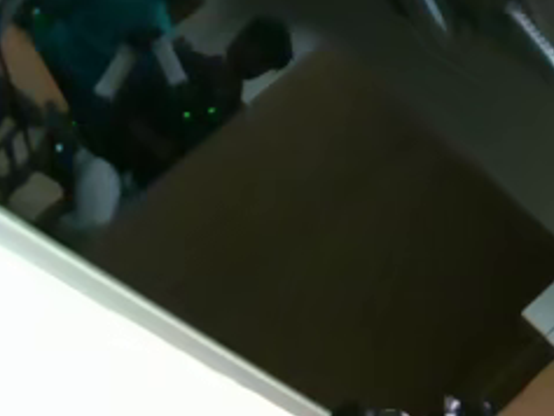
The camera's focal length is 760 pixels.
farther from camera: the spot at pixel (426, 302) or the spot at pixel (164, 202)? The spot at pixel (164, 202).
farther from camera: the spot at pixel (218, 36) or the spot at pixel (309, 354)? The spot at pixel (218, 36).
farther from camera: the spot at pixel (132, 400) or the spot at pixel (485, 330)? The spot at pixel (485, 330).
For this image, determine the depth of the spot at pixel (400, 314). Approx. 1.198 meters.
